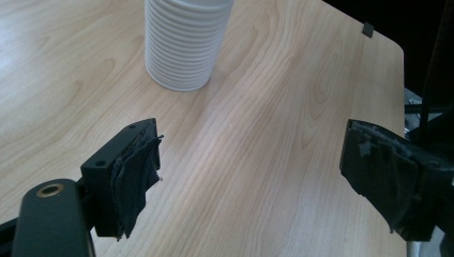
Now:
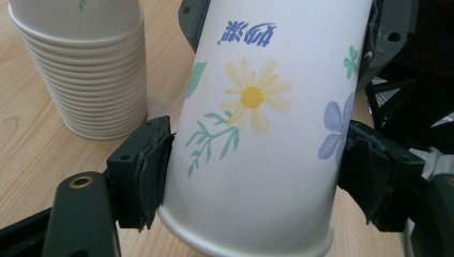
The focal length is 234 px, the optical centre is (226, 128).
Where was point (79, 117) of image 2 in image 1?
[163, 67]
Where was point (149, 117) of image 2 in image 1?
[210, 80]
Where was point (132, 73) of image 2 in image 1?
[212, 39]
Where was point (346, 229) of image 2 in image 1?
[359, 208]
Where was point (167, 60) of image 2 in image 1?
[231, 36]
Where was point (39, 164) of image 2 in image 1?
[126, 97]
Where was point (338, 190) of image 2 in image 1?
hidden
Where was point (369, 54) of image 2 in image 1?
moved
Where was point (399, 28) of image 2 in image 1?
moved
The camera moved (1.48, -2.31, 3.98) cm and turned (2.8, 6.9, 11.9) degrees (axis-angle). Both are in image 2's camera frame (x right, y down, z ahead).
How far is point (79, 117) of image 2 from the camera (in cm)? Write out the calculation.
In image 1: (163, 67)
Lens distortion: small
Corrected for the turn = (163, 67) rotated by (-2.8, -6.9, -11.9) degrees = (122, 94)
Shift in x = 122 - 79 = 43 px
Pixels from centre = 122 - 226 = -104 px
Depth = (focal length * move right - pixels from centre * move ahead) / shift = (234 * 1.48 - (-104) * 3.98) / 43 = (346.32 - (-413.92)) / 43 = 760.24 / 43 = 17.7 cm
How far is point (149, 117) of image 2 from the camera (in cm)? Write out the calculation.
In image 1: (210, 80)
Lens distortion: small
Corrected for the turn = (210, 80) rotated by (-2.8, -6.9, -11.9) degrees = (173, 98)
Shift in x = 173 - 149 = 24 px
Pixels from centre = 173 - 226 = -53 px
Depth = (focal length * move right - pixels from centre * move ahead) / shift = (234 * 1.48 - (-53) * 3.98) / 24 = (346.32 - (-210.94)) / 24 = 557.26 / 24 = 23.2 cm
